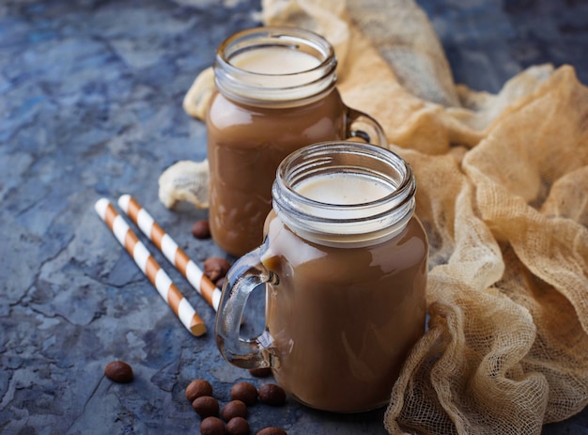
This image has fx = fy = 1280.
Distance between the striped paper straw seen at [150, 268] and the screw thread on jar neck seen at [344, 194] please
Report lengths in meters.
0.159m
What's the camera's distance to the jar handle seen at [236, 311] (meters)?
0.635m
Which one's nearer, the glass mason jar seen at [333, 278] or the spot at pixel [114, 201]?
the glass mason jar seen at [333, 278]
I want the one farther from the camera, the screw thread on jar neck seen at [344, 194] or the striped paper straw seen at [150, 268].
the striped paper straw
